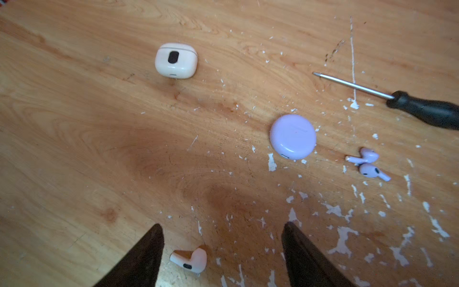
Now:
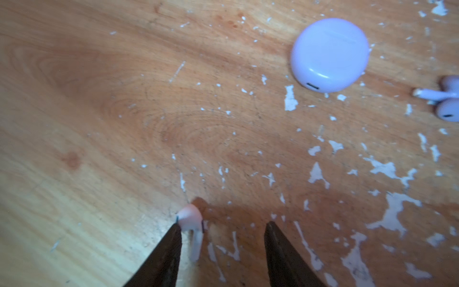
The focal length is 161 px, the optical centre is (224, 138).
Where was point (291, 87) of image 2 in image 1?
[271, 154]
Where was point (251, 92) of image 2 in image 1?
[245, 158]
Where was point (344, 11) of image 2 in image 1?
[300, 103]
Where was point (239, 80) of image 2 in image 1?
[236, 149]
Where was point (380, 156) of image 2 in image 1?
[331, 201]
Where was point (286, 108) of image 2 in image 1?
[269, 169]
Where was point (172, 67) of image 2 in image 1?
[188, 139]
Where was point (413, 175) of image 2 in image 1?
[352, 214]
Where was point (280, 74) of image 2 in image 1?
[264, 145]
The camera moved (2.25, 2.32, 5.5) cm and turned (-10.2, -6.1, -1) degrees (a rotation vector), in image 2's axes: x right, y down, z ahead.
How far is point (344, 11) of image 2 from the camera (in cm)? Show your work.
Match in image 1: (300, 103)
Lens distortion: small, but non-square pixels can throw off triangulation
Depth by eye ≈ 13.5 cm
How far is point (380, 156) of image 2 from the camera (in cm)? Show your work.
Match in image 1: (331, 201)
Lens distortion: small
With the camera's turn undone = (331, 201) rotated by (10.2, 6.1, 1) degrees = (350, 175)
Disparity in x = 350 - 380 = -30 px
Pixels from centre = 350 - 224 = 126 px
Depth = (focal length · move right - pixels from centre · move ahead) / disparity = (161 · 2.25 - 126 · 5.5) / (-30) = (362.25 - 693) / (-30) = -330.75 / (-30) = 11.0 cm
